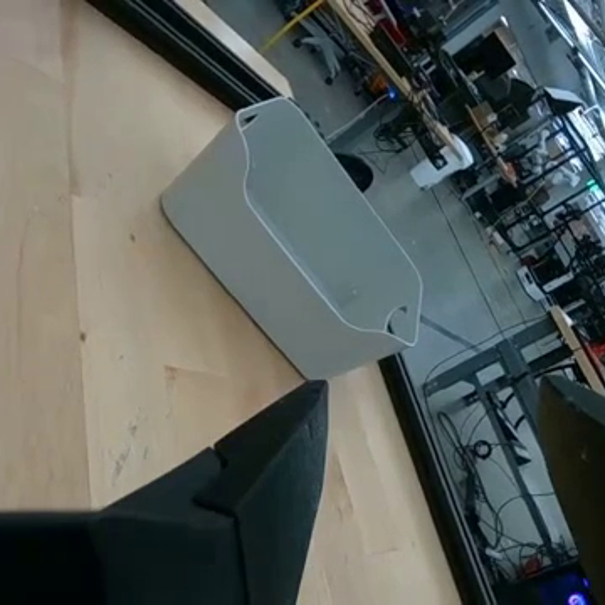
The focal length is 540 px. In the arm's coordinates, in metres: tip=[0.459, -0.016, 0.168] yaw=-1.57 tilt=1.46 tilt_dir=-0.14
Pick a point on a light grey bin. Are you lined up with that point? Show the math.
Light grey bin: pixel (345, 326)
Where the gripper would land, going straight down: below the image
Error right in the image ≈ 0.078 m
Error up in the image ≈ 0.226 m
Image right, in the arm's axes = (cos(yaw), sin(yaw)) = (cos(-1.57), sin(-1.57)) = (0.001, -1.000)
Image up, in the arm's axes = (-sin(yaw), cos(yaw)) = (1.000, 0.001)
Move = error right × image right + error up × image up = 0.078 × (0.001, -1.000) + 0.226 × (1.000, 0.001) = (0.226, -0.078) m
Target = tip + move = (0.459, -0.016) + (0.226, -0.078) = (0.685, -0.094) m
Distance to move = √(0.226² + (-0.078)²) = 0.239 m
Lined up (within 0.02 m)? 0.239 ≥ 0.02, so no
